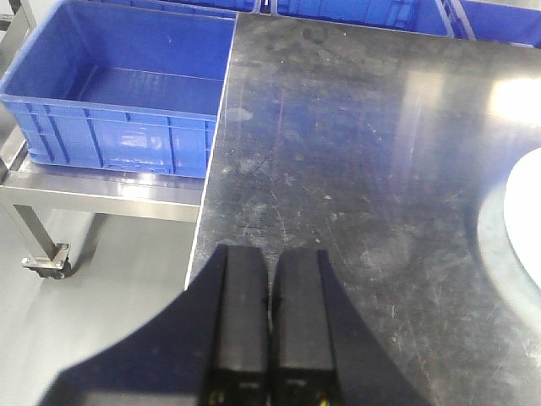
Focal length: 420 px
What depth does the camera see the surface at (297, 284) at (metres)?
0.098 metres

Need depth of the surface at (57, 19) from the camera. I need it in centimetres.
87.8 centimetres

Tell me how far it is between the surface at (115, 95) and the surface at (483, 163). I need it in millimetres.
826 millimetres

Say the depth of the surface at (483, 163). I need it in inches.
14.3 inches

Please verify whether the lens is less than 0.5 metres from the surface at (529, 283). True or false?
true

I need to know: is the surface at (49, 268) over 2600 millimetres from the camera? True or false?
false

